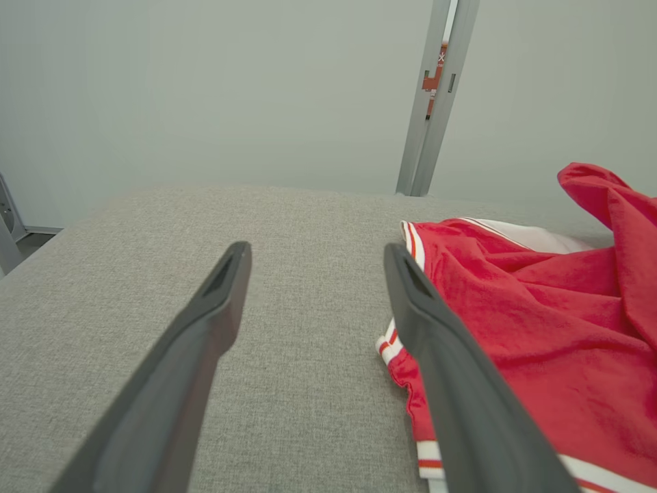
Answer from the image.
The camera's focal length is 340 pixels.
How far does the garment at (588, 328) lie from the point of view of this shot (meters)?
0.226
farther from camera: the spot at (373, 291) than the spot at (172, 213)?
no
Let me know the depth of the spot at (249, 172). Use meters.
0.765
How far from the camera would you say the spot at (91, 18) is (meters)?
0.580
